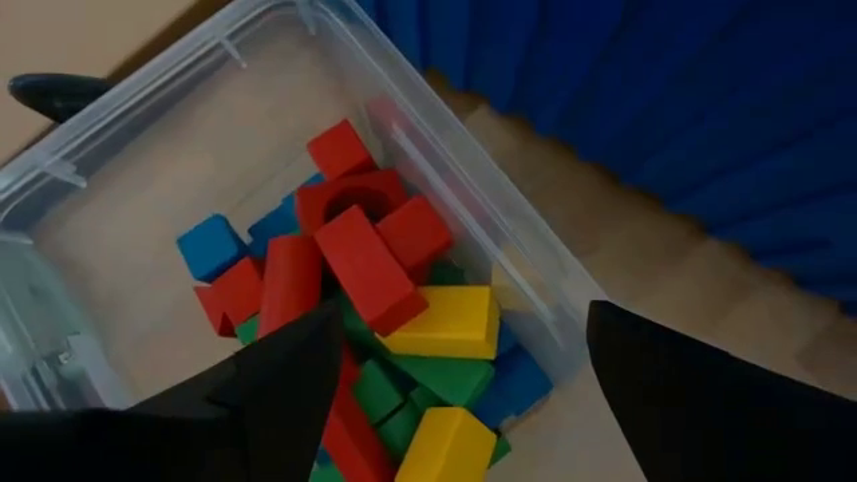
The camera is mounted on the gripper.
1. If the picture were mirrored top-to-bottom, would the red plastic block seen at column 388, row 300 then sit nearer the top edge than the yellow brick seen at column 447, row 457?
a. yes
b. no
b. no
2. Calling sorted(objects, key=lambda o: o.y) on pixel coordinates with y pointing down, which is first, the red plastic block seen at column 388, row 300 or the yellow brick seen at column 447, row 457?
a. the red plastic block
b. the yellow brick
a. the red plastic block
